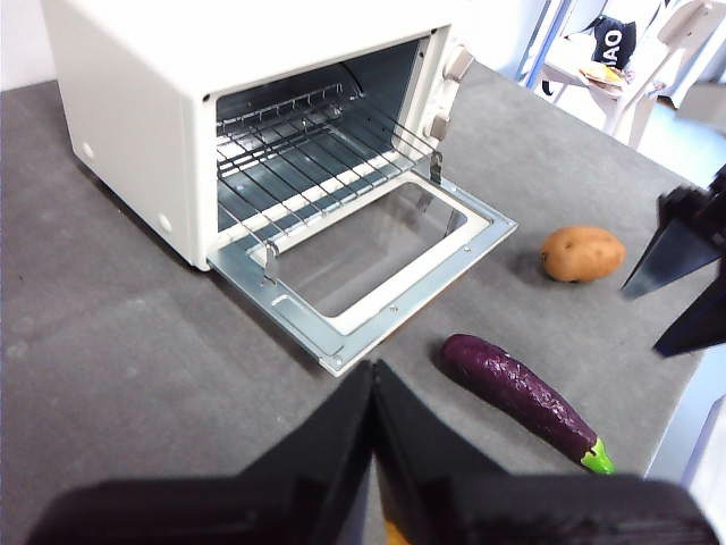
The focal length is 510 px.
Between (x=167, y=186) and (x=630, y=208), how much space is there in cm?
60.9

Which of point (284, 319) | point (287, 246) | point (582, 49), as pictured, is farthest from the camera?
point (582, 49)

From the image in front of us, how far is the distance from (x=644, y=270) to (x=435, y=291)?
0.170 m

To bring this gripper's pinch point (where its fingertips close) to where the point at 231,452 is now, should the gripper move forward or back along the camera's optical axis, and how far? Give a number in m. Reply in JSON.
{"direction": "forward", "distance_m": 0.258}

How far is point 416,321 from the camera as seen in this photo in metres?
0.502

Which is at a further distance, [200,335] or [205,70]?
[200,335]

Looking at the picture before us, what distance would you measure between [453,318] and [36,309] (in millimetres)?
369

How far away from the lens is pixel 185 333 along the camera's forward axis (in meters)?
0.440

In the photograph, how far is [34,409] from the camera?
37.2 centimetres

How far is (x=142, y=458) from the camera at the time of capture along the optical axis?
0.365 metres

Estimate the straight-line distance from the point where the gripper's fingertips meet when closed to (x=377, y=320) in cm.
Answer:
30.9

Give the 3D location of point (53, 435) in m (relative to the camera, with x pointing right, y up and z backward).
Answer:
(-0.223, -0.114, -0.363)

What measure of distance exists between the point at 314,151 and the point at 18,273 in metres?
0.328

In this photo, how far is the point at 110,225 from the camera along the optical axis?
50.5 cm

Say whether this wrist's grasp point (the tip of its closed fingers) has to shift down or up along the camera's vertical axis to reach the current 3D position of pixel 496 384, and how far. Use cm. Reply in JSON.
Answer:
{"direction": "down", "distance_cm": 6.4}

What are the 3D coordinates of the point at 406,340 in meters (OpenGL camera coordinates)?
(0.033, -0.063, -0.485)

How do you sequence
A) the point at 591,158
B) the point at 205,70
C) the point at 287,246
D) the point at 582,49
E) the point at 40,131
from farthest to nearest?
the point at 582,49
the point at 591,158
the point at 40,131
the point at 287,246
the point at 205,70

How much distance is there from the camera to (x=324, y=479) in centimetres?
7.6

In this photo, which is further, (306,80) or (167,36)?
(306,80)

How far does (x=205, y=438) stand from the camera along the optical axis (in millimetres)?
383

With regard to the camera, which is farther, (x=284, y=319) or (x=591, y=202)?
(x=591, y=202)

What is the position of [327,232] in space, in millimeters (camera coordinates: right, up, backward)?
(-49, 45, -561)

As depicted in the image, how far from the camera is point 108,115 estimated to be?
422 mm

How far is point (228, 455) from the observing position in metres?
0.379

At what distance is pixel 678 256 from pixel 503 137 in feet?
1.559

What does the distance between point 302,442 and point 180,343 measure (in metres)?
0.375

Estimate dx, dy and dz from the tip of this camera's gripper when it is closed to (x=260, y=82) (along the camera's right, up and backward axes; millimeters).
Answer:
(-80, 164, -242)
